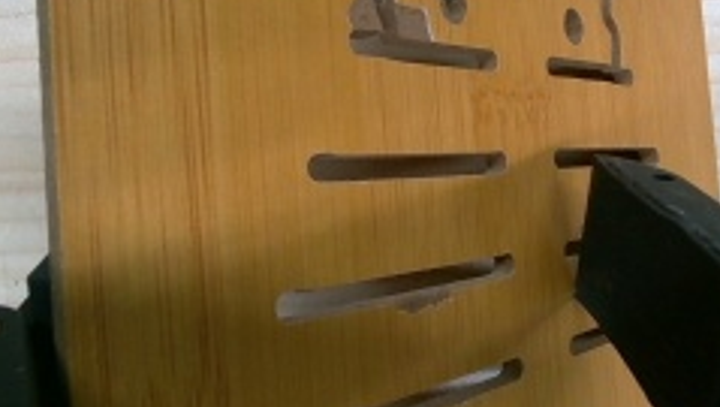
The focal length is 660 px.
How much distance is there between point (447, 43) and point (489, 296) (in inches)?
1.44

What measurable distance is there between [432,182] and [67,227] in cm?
4.7

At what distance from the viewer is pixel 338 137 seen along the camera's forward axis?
8.2 centimetres

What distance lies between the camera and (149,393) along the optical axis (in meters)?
0.067

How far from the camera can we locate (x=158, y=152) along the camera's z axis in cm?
6.9

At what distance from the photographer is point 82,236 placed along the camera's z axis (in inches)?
2.54

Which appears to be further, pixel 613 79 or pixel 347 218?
pixel 613 79

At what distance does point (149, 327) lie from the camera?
2.66 inches

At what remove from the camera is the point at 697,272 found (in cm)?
7.5

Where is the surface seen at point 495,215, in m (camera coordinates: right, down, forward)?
(0.020, 0.002, 0.097)

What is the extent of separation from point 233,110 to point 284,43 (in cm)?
1.1

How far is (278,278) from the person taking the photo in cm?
7.6

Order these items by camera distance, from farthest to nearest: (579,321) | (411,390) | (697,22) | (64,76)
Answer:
(697,22) > (579,321) > (411,390) > (64,76)

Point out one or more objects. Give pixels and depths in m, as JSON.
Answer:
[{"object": "board", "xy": [269, 113], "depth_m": 0.076}]

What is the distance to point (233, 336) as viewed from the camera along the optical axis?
0.239 ft

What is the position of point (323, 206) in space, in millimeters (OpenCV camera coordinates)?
(-5, 0, 80)

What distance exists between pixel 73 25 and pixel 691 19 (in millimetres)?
134

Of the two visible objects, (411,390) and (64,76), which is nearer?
(64,76)
